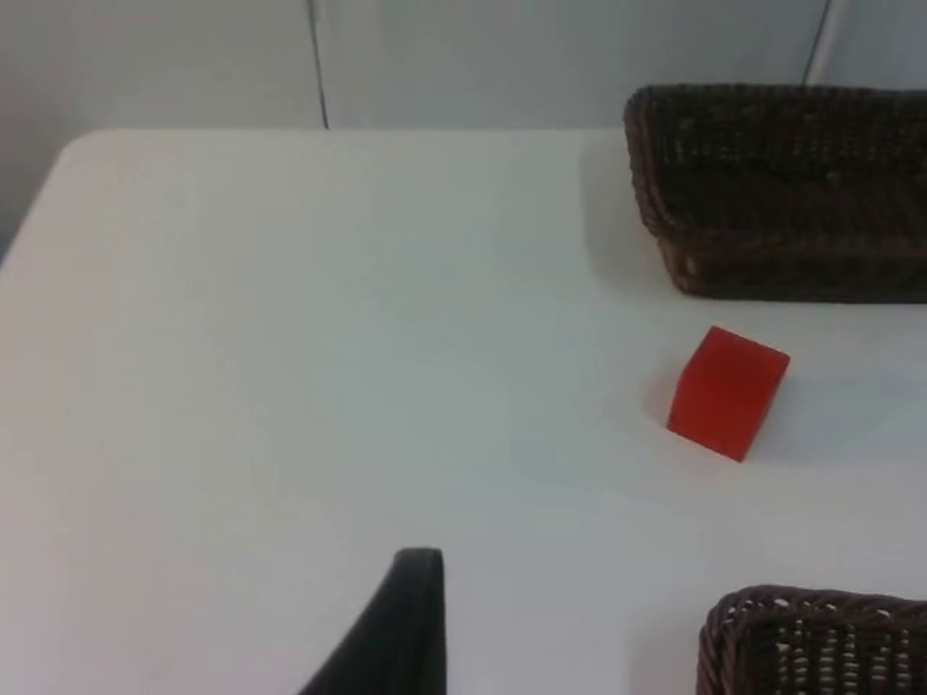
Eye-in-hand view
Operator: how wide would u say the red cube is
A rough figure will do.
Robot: 5 cm or so.
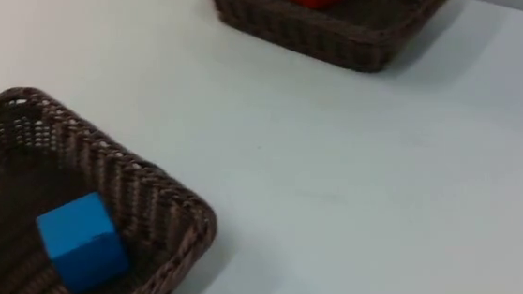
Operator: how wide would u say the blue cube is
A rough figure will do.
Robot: 5 cm or so.
